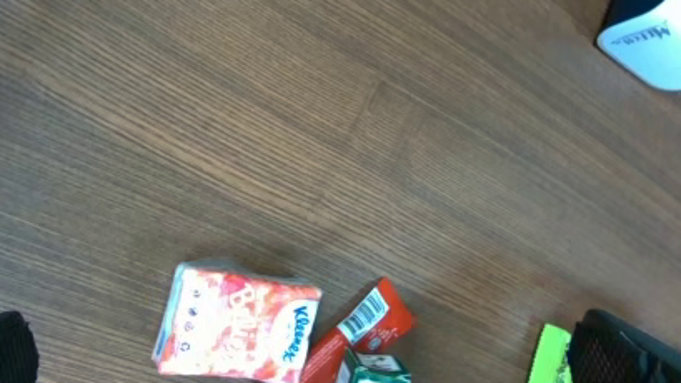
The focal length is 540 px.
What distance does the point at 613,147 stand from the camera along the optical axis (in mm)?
403

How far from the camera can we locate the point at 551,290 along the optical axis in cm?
38.8

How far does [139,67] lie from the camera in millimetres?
264

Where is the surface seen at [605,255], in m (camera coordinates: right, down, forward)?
(0.191, 0.045, 0.407)

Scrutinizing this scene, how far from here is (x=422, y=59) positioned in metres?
0.33

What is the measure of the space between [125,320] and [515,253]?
24.8cm

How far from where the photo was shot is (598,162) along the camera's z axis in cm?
39.8

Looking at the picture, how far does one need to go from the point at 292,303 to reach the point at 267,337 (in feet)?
0.07

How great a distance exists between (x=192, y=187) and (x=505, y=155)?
20.5 cm

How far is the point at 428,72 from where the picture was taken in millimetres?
334

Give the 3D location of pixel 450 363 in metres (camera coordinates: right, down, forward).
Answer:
(0.069, 0.109, 0.357)

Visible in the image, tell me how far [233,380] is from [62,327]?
9.4 cm

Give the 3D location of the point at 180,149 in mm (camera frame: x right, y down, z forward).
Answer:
(-84, -22, 276)

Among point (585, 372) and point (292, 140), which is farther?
point (292, 140)

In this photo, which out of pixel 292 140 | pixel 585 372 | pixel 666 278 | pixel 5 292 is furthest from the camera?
pixel 666 278

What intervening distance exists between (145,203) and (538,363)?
28.4cm

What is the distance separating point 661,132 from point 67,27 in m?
0.42

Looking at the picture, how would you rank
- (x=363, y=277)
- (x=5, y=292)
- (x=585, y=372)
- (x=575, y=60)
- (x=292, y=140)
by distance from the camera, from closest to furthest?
(x=585, y=372) → (x=5, y=292) → (x=292, y=140) → (x=363, y=277) → (x=575, y=60)

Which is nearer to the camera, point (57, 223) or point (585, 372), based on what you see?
point (585, 372)

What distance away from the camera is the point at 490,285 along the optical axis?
1.201ft

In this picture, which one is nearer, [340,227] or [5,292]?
[5,292]

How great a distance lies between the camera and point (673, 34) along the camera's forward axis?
347mm

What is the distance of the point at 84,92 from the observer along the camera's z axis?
0.834 feet
